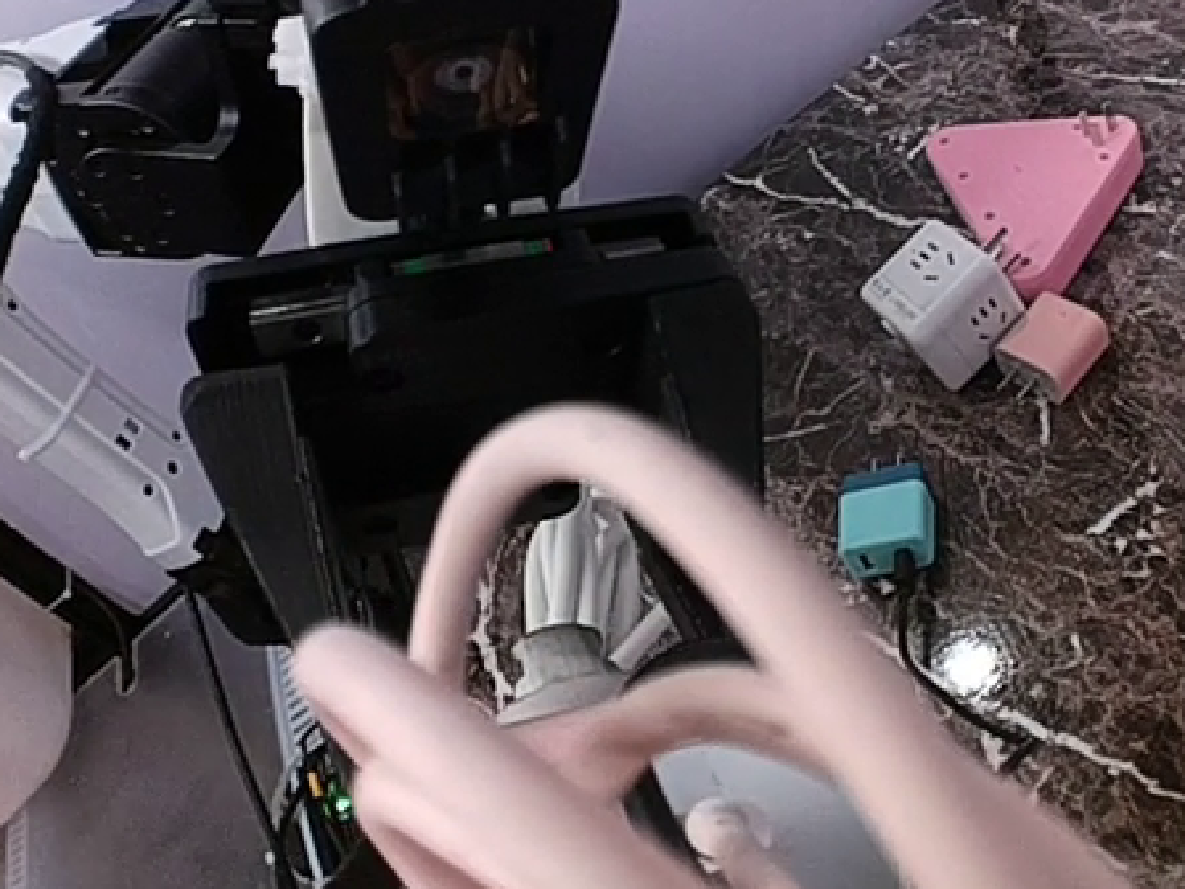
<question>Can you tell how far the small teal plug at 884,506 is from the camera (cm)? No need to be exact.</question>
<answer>Approximately 40 cm</answer>
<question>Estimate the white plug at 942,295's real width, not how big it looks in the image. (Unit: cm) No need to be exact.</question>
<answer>Approximately 7 cm</answer>
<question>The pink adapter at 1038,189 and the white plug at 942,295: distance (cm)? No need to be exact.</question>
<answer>Approximately 11 cm</answer>
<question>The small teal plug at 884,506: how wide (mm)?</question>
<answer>Approximately 43 mm</answer>
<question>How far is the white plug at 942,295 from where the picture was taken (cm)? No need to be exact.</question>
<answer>Approximately 42 cm</answer>
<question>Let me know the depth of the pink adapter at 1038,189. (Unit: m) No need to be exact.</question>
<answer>Approximately 0.48 m</answer>
